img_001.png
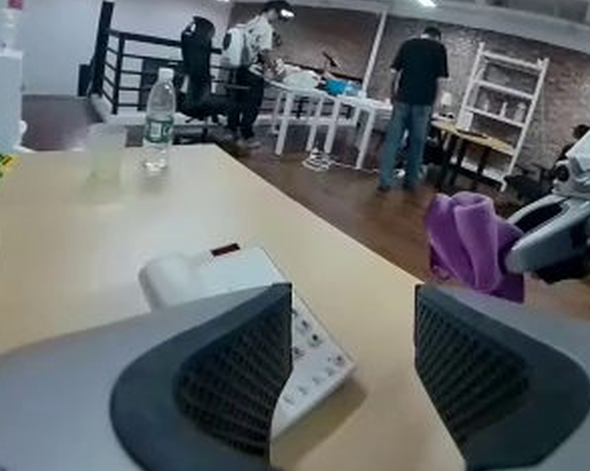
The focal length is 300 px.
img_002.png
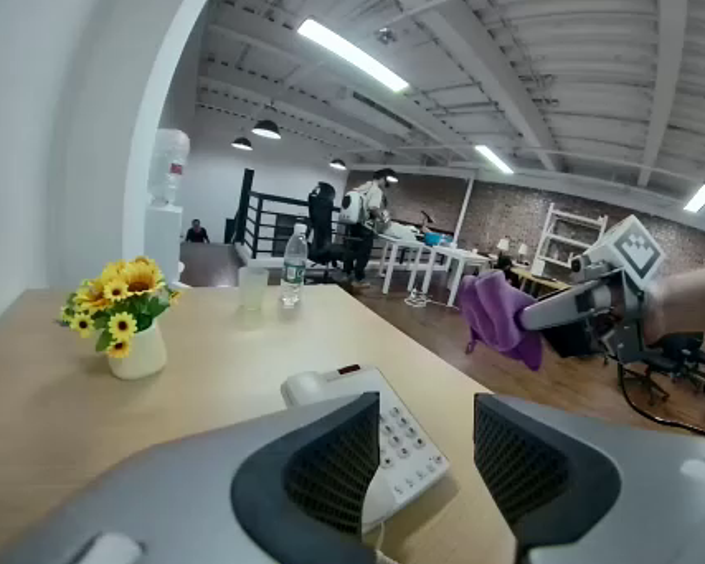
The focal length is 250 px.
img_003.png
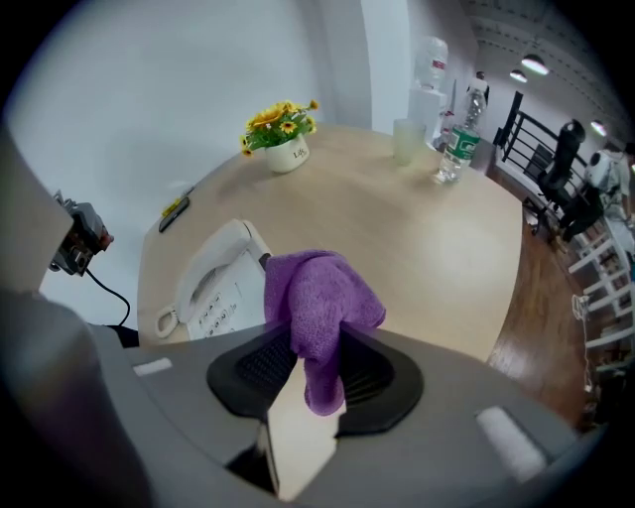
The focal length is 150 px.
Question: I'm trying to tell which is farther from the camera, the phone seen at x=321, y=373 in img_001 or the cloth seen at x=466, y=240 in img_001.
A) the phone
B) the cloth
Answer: A

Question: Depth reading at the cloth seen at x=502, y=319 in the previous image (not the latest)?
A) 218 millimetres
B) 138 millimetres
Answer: A

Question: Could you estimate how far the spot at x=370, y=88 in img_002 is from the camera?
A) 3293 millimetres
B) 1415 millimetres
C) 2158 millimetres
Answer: A

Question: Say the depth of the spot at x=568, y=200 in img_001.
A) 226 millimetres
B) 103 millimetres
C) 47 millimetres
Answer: A

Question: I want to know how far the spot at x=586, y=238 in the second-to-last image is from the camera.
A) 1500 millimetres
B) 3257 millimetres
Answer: B

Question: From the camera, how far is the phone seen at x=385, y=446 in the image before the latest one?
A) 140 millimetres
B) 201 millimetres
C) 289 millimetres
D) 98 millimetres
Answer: C

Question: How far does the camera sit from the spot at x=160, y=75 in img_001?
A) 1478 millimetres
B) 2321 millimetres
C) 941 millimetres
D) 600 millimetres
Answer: D

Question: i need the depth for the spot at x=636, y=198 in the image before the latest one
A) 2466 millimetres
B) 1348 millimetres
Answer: A

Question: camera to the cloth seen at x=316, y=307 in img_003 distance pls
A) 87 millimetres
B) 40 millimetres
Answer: A

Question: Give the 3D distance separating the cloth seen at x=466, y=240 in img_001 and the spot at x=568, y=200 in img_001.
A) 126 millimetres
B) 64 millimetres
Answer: A

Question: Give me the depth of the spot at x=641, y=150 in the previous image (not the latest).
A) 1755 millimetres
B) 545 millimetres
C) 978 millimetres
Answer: A

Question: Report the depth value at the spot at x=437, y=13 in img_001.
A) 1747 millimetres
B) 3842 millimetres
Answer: B

